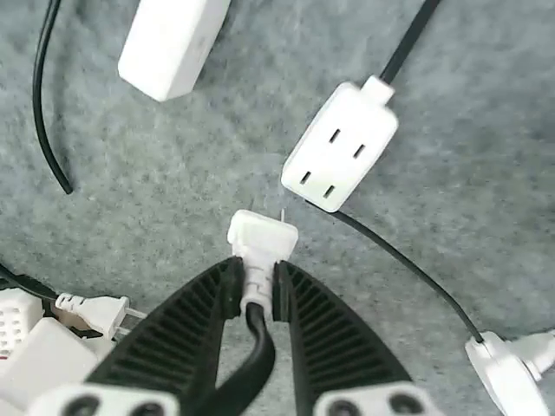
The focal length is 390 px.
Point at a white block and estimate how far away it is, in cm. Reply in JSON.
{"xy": [174, 40], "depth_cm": 14.5}
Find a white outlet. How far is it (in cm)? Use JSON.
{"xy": [339, 148], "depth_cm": 16.8}
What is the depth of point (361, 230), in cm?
20.0
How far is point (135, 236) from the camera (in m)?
0.22
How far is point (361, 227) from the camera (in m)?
0.20
